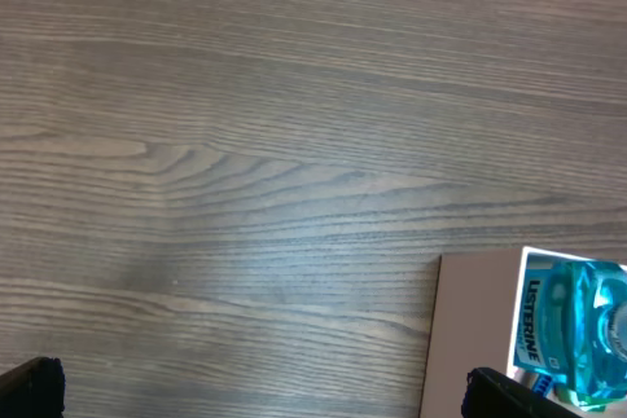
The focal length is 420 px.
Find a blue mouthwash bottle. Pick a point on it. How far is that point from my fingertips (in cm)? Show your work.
Where the fingertips would meet: pixel (257, 383), depth: about 9.5 cm
Blue mouthwash bottle: pixel (595, 334), depth: about 22.8 cm
Forward = object depth - fingertip depth = 22.8 - 9.5 = 13.3 cm
Right of the fingertips: about 18.4 cm
Down from the fingertips: about 2.1 cm
Distance = sqrt(forward^2 + right^2 + down^2) = sqrt(13.3^2 + 18.4^2 + 2.1^2) = 22.8 cm
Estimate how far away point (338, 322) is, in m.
0.345
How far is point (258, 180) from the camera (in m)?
0.353
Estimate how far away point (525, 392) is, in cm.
7.8
